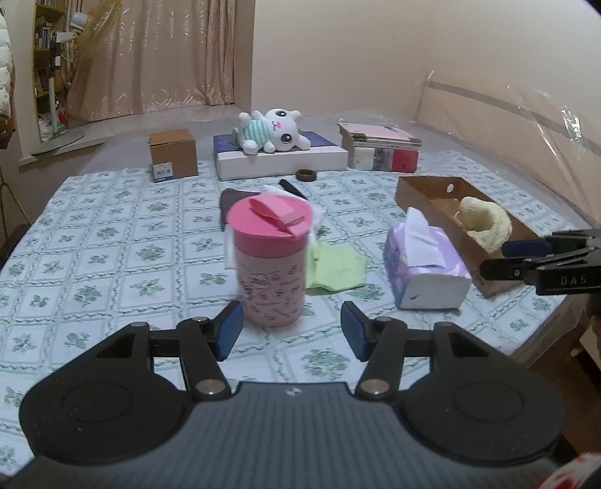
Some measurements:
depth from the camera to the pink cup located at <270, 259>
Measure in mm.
around 277 mm

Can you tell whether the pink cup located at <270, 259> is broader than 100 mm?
no

